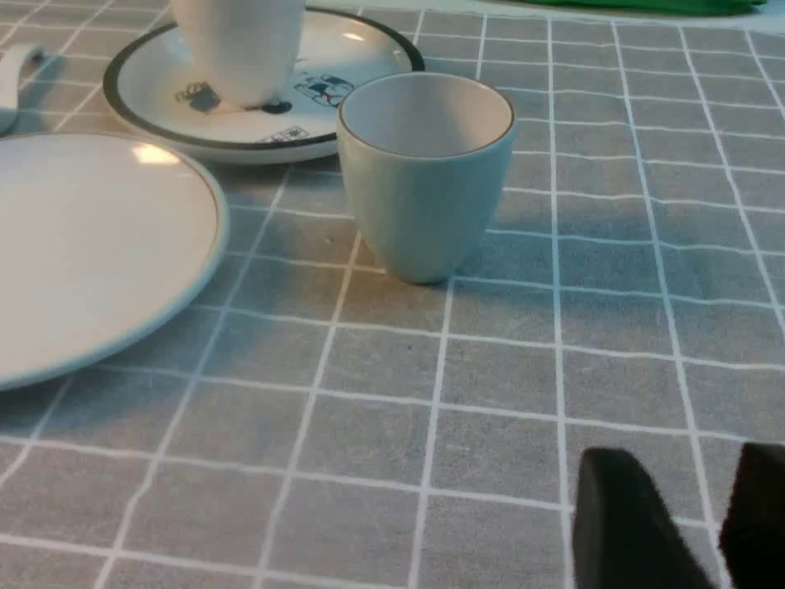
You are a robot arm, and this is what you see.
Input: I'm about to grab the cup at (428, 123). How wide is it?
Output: 6.8cm.
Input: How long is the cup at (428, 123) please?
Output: 9.5cm.
